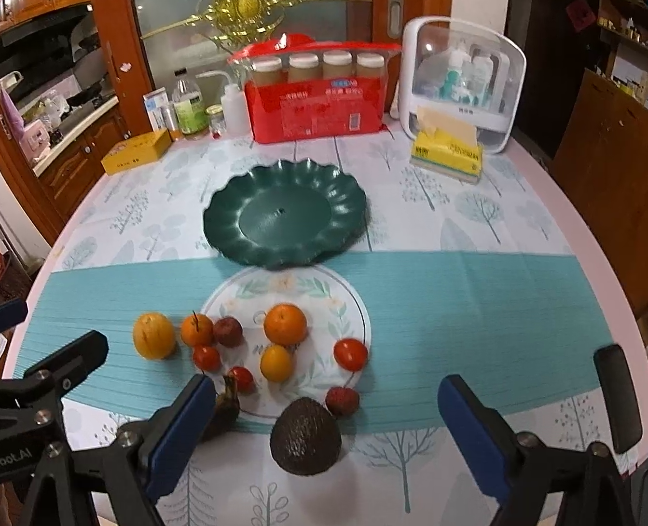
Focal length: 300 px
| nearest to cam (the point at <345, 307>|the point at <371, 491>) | the point at <371, 491> |
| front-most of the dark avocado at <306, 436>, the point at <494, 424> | the point at <494, 424> |
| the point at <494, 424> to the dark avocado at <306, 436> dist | 16.7 cm |
